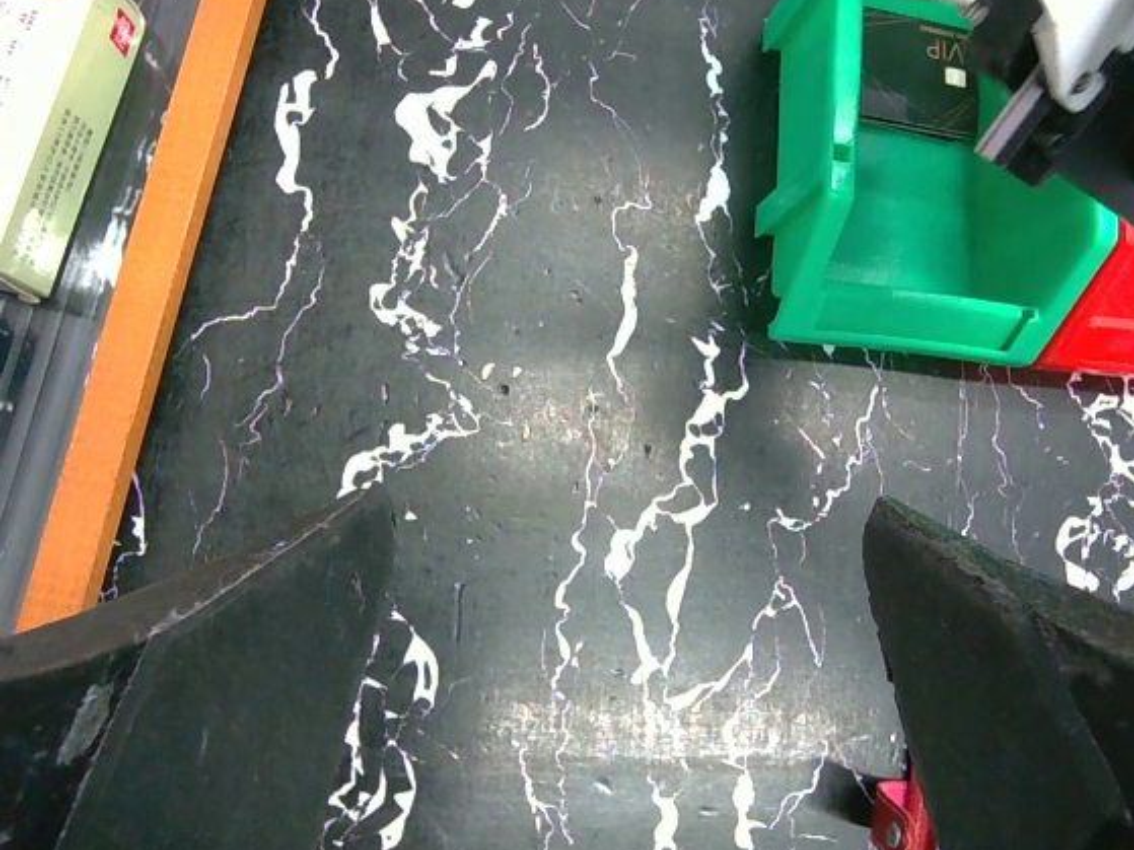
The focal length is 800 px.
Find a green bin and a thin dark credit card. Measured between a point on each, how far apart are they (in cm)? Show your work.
Green bin: pixel (913, 246), depth ≈ 36.8 cm
Thin dark credit card: pixel (917, 78), depth ≈ 37.2 cm
Difference in the image plane ≈ 8.1 cm
Depth difference = 37.2 - 36.8 = 0.4 cm
Distance = √(difference in the image plane² + depth difference²) = √(8.1² + 0.4²) = 8.1 cm
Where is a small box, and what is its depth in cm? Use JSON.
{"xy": [69, 23], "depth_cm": 26.0}
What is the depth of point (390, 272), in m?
0.319
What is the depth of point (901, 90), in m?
0.370
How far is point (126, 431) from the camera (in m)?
0.270
